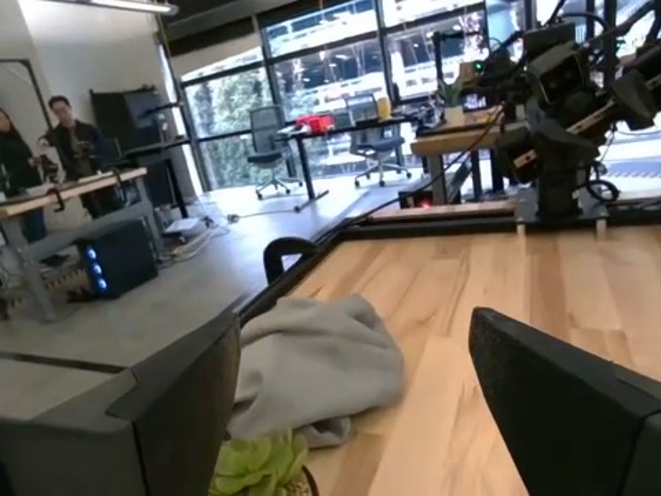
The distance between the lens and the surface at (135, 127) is 4.82 m.
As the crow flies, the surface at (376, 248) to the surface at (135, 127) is 4.80 m.
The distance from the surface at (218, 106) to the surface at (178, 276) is 2.80 m.
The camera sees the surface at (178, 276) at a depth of 3.62 m.
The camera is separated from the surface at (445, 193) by 2.14 m.
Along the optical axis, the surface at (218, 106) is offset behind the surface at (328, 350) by 5.18 m.
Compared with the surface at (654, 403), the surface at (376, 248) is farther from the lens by 0.71 m.
